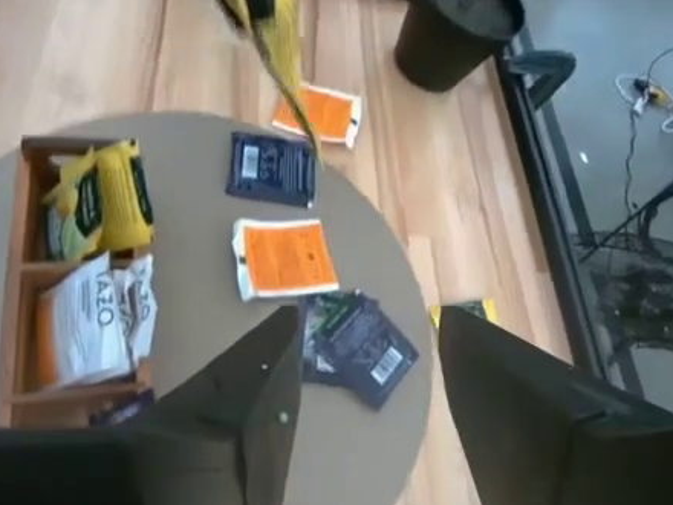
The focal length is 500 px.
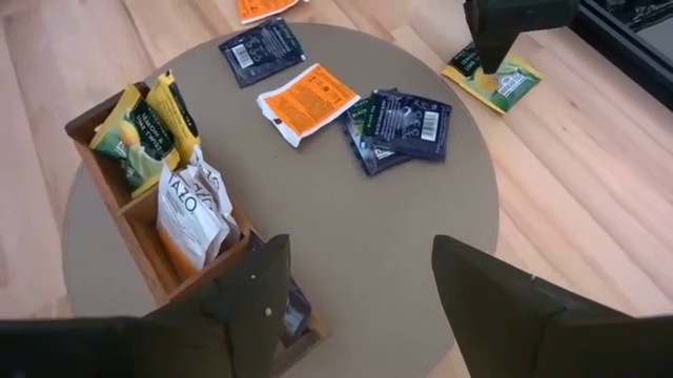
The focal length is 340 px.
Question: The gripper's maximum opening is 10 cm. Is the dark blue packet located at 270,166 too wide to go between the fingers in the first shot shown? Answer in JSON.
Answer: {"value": false}

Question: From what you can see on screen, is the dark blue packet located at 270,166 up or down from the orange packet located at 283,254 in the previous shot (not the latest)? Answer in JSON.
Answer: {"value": "up"}

